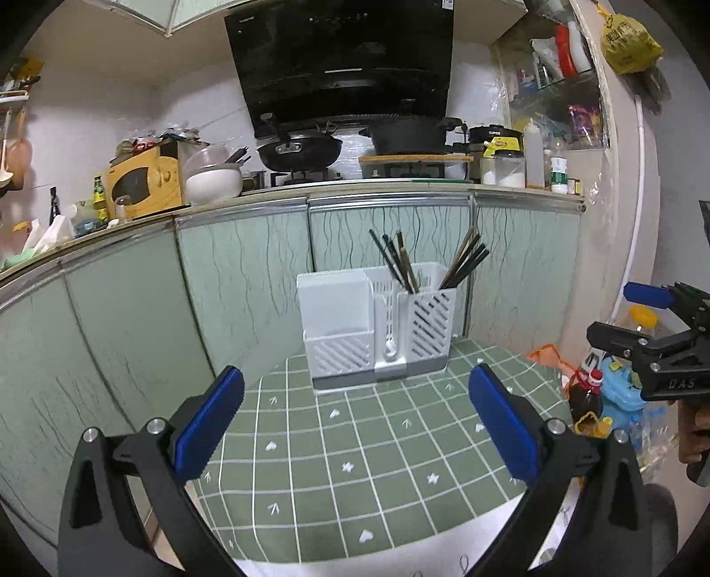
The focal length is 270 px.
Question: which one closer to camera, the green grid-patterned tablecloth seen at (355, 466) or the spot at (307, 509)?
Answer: The spot at (307, 509).

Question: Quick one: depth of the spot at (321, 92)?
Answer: 93.7 centimeters.

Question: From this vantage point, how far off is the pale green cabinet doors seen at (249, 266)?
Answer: 76.9 centimeters.

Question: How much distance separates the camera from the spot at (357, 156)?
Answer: 116.8 centimeters.

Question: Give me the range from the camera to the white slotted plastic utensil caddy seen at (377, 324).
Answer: 40.8 centimeters.

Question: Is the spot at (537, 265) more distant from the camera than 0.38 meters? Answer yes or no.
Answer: Yes.

